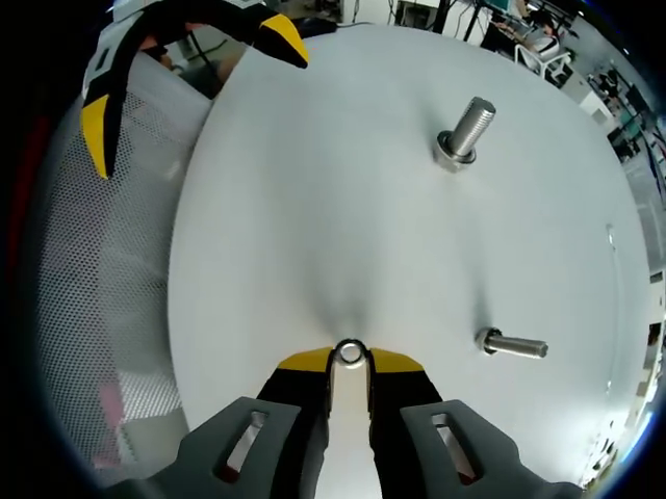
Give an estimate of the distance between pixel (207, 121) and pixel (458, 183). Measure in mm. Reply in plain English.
Pixel (458, 183) lies at a distance from pixel (207, 121) of about 256 mm.
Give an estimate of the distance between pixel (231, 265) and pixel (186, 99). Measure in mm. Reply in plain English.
Pixel (186, 99) lies at a distance from pixel (231, 265) of about 210 mm.
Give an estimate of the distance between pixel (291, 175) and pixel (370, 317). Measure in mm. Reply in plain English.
Pixel (370, 317) lies at a distance from pixel (291, 175) of about 115 mm.
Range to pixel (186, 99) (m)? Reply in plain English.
Relative to the camera, pixel (186, 99) sits at a depth of 0.157 m.
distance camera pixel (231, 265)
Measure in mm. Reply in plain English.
The camera sees pixel (231, 265) at a depth of 140 mm.
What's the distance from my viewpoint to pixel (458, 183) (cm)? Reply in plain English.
In this image, the depth of pixel (458, 183) is roughly 15.2 cm.
